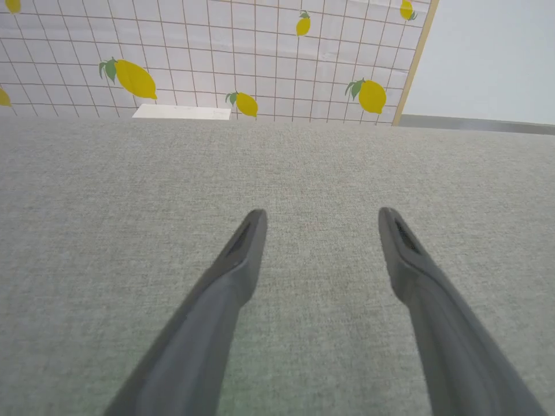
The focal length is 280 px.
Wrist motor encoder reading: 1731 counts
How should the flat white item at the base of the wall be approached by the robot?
Slowly, with light contact
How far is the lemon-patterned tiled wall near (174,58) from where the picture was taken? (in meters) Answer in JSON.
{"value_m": 0.601}
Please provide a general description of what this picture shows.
Two dark gripper fingers extend over a largely empty, speckled grey surface, with a white grid-patterned backdrop decorated with yellow lemons behind it.
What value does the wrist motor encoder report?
1731 counts
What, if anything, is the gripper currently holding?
The gripper is not holding anything.
